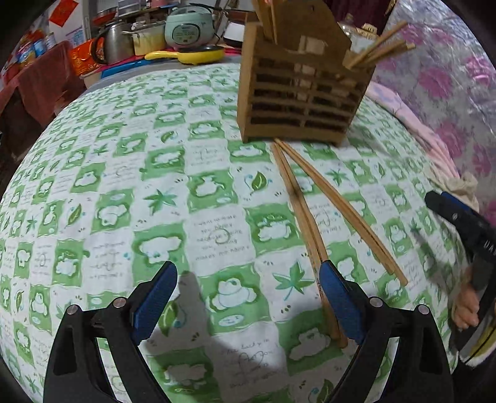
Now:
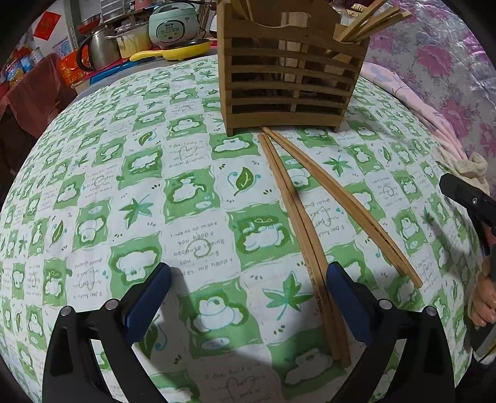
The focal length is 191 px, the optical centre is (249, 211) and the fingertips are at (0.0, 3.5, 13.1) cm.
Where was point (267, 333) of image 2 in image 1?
[275, 312]
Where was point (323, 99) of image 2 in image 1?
[328, 118]
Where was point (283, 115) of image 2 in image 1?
[293, 129]
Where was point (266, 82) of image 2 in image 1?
[281, 99]
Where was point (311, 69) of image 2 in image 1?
[321, 91]
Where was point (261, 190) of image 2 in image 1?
[273, 192]
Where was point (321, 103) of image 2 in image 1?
[326, 121]
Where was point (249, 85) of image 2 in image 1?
[268, 101]
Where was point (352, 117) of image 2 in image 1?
[353, 134]
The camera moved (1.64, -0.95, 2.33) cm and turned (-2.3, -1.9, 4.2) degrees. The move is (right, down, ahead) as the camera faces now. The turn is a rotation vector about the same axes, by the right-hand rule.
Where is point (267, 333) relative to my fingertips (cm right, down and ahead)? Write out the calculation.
Same point in image 1: (275, 312)
Lens distortion: too large to triangulate
Estimated depth: about 9.5 cm
Right of the camera: about 1.1 cm
Down from the camera: about 7.2 cm
Offset = (right, down, depth) - fingertips = (1.1, 7.2, 9.5) - (0.0, 3.5, 13.1) = (1.1, 3.7, -3.6) cm
Would closing now pinch that exact spot? no
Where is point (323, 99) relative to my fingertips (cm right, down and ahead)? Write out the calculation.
Same point in image 1: (328, 118)
Lens distortion: too large to triangulate
Estimated depth: about 16.8 cm
Right of the camera: about 7.9 cm
Down from the camera: about -12.0 cm
Offset = (right, down, depth) - fingertips = (7.9, -12.0, 16.8) - (0.0, 3.5, 13.1) = (7.9, -15.5, 3.7) cm
Would closing now pinch that exact spot? no
